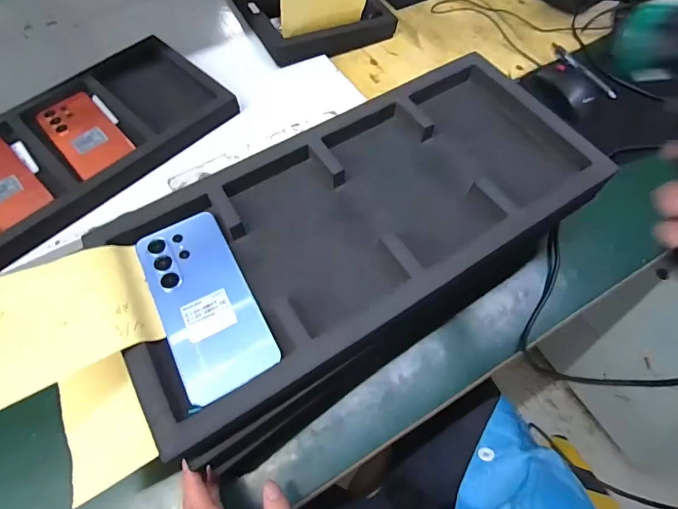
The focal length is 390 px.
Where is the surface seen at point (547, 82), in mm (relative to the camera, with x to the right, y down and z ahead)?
(339, -278, 634)

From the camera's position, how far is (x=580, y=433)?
41.46 inches

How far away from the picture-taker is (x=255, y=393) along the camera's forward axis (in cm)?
29.9

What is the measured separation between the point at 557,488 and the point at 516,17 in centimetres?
76.1

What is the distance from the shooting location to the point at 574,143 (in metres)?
0.422

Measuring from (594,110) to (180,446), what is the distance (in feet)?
2.350

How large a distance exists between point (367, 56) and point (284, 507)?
654 millimetres

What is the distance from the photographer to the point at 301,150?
41.0 centimetres

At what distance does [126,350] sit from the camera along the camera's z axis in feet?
1.016

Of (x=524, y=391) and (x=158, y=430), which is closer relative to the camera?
(x=158, y=430)

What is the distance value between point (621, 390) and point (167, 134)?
108.0 centimetres

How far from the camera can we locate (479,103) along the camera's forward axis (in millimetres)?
463

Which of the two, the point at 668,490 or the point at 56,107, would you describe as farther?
the point at 668,490

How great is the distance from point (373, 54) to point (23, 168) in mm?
550

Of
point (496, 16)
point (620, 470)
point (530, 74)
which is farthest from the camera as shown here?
point (620, 470)

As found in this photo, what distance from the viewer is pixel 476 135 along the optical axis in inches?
17.48

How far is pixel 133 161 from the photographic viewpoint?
1.681 ft

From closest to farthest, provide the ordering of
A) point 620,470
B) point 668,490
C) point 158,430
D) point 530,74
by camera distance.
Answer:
point 158,430 < point 530,74 < point 668,490 < point 620,470

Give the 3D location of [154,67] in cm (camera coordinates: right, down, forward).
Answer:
(-28.0, -28.4, 59.4)

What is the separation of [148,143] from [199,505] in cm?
43.1

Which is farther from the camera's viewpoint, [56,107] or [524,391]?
[524,391]

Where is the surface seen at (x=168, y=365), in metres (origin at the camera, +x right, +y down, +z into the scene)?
(-0.137, 0.090, 0.315)

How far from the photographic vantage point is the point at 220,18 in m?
0.816
